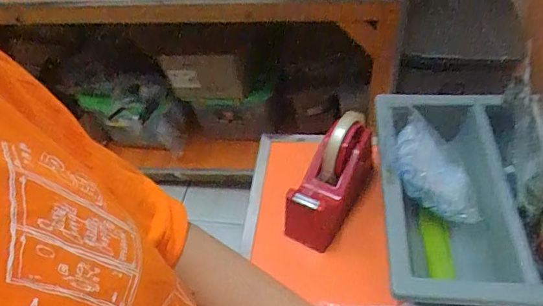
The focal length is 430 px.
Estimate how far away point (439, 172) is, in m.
0.460
